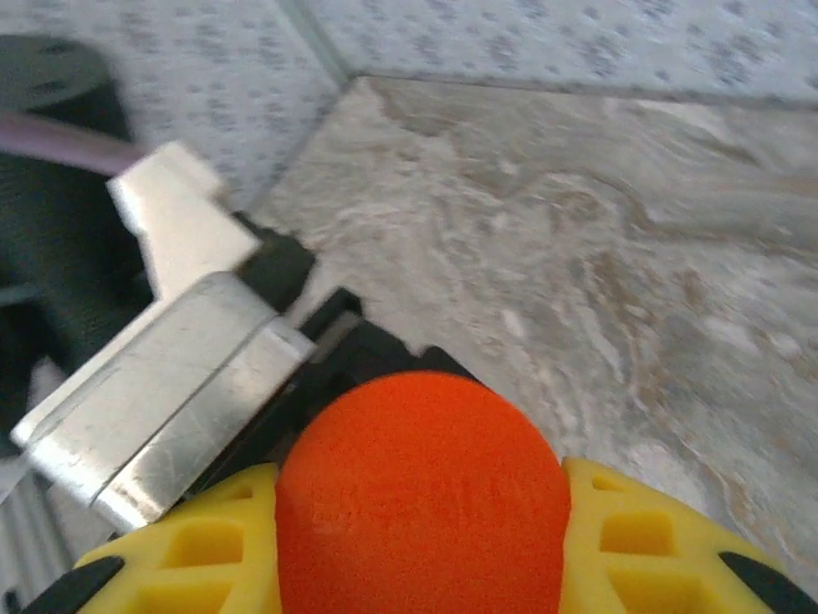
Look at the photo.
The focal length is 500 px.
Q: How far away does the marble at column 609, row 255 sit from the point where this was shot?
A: 0.412 metres
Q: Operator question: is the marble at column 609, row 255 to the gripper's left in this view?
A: nope
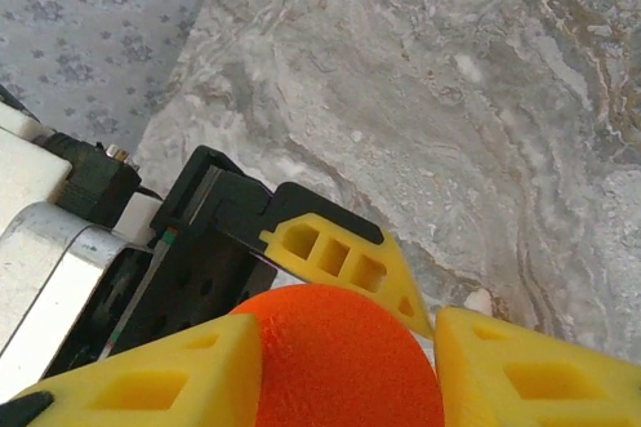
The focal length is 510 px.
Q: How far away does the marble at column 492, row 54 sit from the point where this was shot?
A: 0.391 metres
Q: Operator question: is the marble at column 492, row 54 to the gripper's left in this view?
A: nope
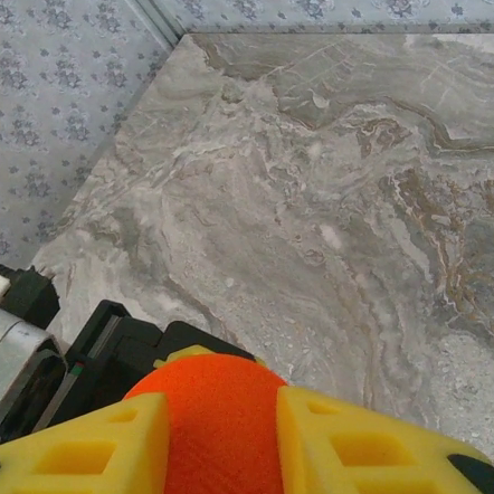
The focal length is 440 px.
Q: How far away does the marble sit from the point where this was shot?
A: 0.431 metres
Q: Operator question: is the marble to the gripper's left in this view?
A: nope
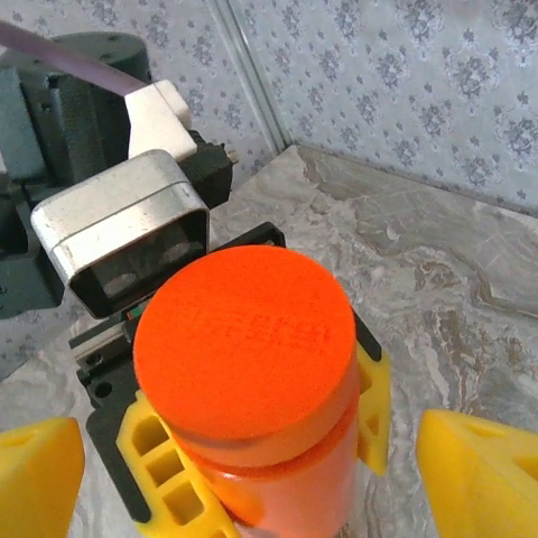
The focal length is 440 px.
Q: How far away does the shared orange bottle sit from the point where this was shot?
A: 0.090 metres
